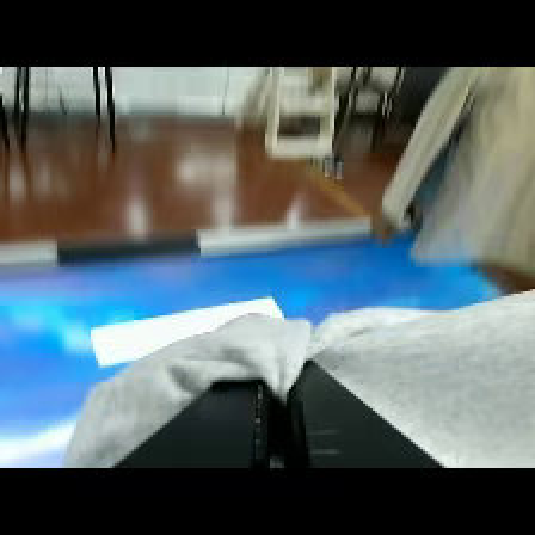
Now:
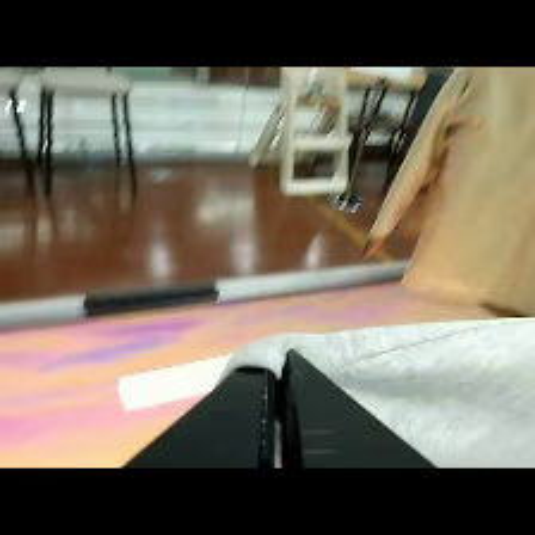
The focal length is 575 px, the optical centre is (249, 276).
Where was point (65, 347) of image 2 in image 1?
[38, 298]
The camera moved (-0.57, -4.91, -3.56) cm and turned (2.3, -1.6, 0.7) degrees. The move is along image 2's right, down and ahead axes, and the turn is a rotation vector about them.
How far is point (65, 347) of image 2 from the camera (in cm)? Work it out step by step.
Match in image 1: (38, 298)
Lens distortion: small
With the camera's turn undone = (38, 298) rotated by (-2.3, 1.6, -0.7) degrees = (56, 323)
Disparity in y = 323 − 347 = -24 px
Pixels from centre = 323 − 276 = 47 px
Depth = (focal length × move down − pixels from centre × move ahead) ÷ disparity = (575 × (-4.91) − 47 × (-3.56)) ÷ (-24) = (-2823.25 − (-167.32)) ÷ (-24) = -2655.93 ÷ (-24) = 110.7 cm
